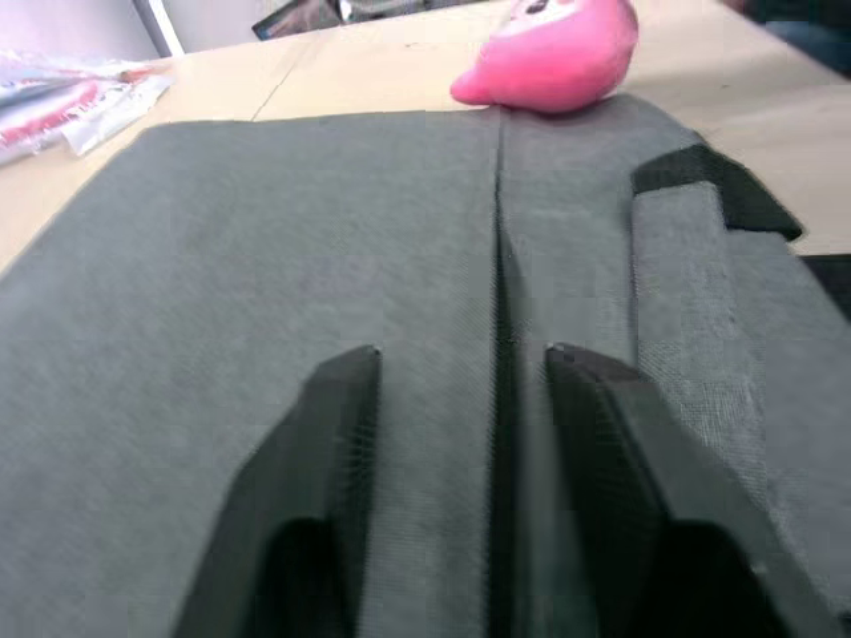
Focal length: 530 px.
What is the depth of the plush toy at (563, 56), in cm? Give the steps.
Actual size: about 6.7 cm
Edges: (479, 56), (630, 56)
Size in pixels = 630 - 479 = 151 px
Depth = focal length * actual size / size in pixels = 530 * 6.7 / 151 = 23.5 cm
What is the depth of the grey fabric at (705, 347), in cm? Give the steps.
Actual size: about 2.3 cm
Edges: (639, 360), (747, 340)
Size in pixels = sqrt((747 - 639)^2 + (360 - 340)^2) = 110 px
Depth = focal length * actual size / size in pixels = 530 * 2.3 / 110 = 11.1 cm
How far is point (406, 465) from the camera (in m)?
0.09
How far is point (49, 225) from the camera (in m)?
0.16
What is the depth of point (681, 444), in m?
0.06
